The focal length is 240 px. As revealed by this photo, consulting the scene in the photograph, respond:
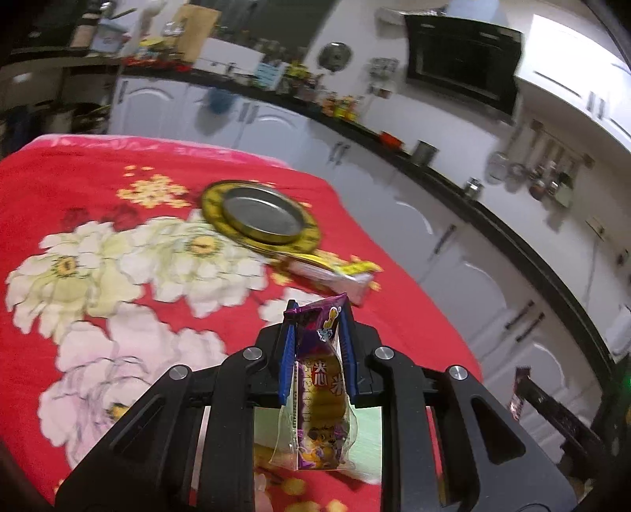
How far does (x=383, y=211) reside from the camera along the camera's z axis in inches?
40.45

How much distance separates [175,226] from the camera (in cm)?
24.9

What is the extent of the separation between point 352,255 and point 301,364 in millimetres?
315

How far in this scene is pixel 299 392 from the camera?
81 millimetres

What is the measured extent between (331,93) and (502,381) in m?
2.273

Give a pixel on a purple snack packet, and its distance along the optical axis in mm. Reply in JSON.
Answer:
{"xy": [322, 398], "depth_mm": 80}

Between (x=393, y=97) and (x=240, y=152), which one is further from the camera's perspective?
(x=393, y=97)

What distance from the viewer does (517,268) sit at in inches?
22.55

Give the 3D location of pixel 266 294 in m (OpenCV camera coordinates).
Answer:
(-0.052, 0.046, 0.251)

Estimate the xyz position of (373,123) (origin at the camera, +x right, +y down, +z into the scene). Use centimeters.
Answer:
(45.9, -101.5, 170.2)

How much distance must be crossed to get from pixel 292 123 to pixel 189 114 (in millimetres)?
663

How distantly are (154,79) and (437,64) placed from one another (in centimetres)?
171.6

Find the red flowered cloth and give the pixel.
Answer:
(79,185)

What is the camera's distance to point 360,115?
1.779 metres

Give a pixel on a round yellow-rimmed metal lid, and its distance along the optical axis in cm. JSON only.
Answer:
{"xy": [260, 217], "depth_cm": 36.5}

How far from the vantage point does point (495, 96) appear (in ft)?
2.829

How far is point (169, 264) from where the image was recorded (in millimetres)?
205

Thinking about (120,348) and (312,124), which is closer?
(120,348)

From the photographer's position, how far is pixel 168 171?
334 millimetres

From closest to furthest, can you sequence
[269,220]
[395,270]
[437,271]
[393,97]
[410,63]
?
[269,220] → [395,270] → [437,271] → [410,63] → [393,97]
